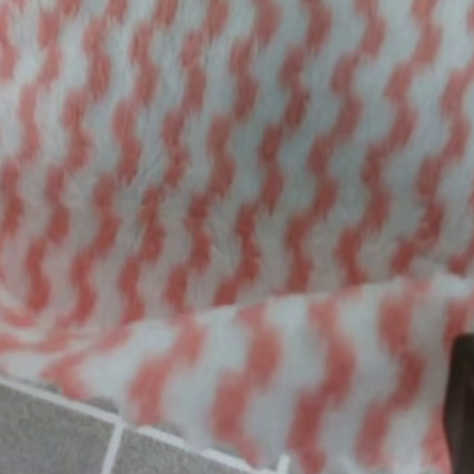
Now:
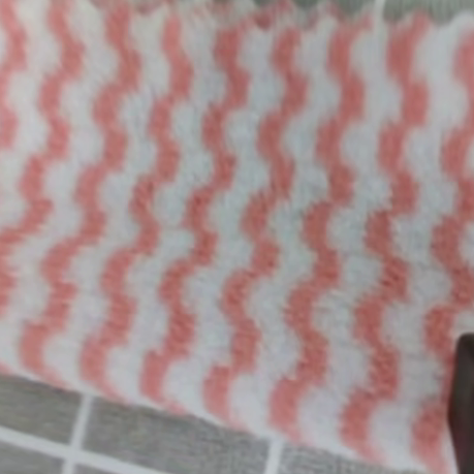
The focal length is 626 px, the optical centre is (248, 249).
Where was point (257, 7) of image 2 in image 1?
out of view
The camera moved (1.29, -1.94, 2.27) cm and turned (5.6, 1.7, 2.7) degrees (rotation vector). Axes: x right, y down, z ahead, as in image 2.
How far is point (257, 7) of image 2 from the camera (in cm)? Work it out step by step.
Match in image 1: out of view, so can't triangulate
Estimated depth ≈ 16.8 cm
